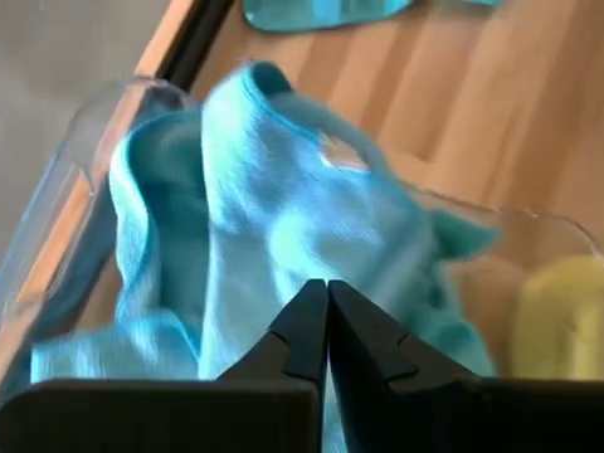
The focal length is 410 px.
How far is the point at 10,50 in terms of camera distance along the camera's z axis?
1173 mm

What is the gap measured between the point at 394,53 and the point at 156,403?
12.56 inches

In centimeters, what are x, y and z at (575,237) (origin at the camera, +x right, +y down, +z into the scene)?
(19.3, 0.8, 28.8)

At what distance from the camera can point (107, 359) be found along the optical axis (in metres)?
0.167

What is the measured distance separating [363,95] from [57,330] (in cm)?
26.8

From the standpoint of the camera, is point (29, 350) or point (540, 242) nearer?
point (29, 350)

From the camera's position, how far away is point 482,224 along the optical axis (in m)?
0.288

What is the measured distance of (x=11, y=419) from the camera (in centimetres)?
3.3

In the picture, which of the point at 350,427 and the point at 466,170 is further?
the point at 466,170

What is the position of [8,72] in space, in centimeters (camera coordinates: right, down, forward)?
(-85.7, -45.0, 116.2)

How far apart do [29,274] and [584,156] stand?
1.313 ft

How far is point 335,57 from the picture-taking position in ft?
0.999

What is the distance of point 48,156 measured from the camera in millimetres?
1122

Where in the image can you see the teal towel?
(264, 239)

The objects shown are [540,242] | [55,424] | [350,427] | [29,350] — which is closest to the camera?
[55,424]

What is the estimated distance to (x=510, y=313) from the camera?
27.9 centimetres

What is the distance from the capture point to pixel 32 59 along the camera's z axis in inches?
46.04

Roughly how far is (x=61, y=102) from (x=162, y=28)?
106.4cm
